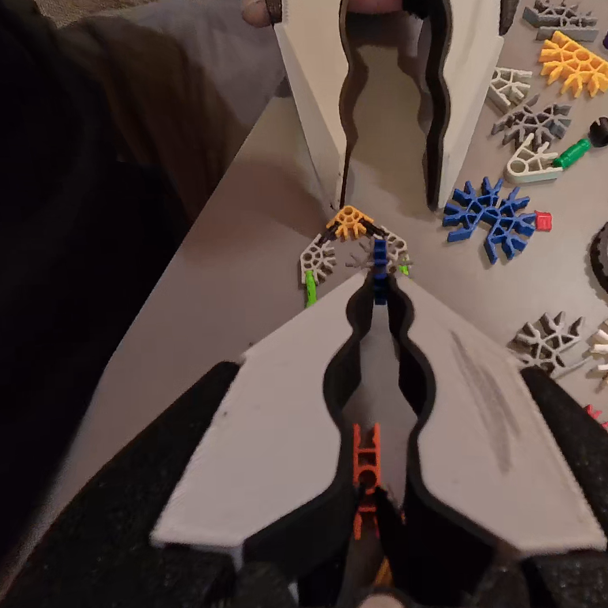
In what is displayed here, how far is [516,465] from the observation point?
0.069 m

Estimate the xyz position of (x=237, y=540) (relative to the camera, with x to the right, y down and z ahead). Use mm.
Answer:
(-8, 32, 64)

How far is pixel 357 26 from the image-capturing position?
240 millimetres

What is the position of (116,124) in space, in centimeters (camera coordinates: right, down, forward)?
(-12.7, -12.6, 36.6)

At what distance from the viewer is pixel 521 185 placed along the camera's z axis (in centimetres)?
19.2

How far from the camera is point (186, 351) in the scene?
19.2 cm

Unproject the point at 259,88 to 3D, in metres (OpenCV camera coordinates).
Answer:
(-0.029, -0.160, 0.368)

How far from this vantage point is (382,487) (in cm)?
15.8

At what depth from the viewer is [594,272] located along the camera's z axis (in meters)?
0.172

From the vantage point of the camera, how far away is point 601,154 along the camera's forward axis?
0.191 metres

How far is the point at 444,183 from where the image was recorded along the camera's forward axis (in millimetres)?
181

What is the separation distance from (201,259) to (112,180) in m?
0.055

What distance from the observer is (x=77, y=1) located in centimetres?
138.0
